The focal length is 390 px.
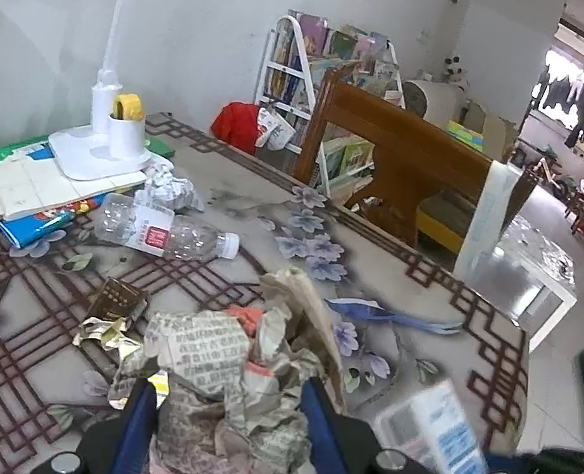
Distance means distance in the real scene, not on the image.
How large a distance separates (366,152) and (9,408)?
141.1 cm

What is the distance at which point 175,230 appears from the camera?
0.431 m

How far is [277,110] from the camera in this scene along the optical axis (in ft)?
3.719

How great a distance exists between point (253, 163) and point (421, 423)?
0.601 metres

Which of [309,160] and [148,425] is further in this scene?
[309,160]

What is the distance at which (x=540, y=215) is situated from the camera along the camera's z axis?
3731mm

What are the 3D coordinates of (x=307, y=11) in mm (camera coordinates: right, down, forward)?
(78, -749, 1141)

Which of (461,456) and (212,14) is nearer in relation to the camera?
(461,456)

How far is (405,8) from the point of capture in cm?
176.5

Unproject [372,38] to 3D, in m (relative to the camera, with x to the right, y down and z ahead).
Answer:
(0.361, -0.839, 1.471)

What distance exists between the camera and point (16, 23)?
464mm

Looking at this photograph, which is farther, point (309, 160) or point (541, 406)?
point (541, 406)

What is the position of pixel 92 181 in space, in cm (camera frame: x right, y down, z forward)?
(-28.2, -8.7, 50.5)

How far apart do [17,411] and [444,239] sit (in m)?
2.020

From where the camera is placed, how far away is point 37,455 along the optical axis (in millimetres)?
223

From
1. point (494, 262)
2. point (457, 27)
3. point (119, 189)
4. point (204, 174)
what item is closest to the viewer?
point (119, 189)

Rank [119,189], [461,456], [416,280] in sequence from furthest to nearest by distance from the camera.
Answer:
1. [416,280]
2. [119,189]
3. [461,456]

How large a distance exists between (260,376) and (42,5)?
721mm

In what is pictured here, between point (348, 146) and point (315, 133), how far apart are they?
616mm

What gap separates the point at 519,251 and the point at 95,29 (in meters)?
1.782

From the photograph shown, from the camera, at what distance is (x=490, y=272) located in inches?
89.06

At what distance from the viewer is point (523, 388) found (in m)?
0.446

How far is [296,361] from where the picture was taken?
0.377 ft
